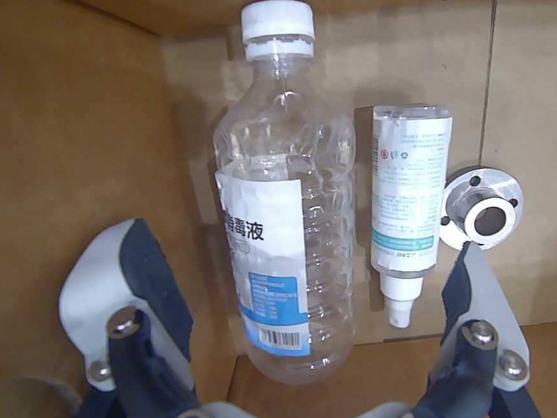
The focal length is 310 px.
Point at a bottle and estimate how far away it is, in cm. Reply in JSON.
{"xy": [411, 137], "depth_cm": 14.8}
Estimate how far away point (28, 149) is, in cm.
9.2
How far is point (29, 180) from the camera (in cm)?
9.2
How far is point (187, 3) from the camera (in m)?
0.129
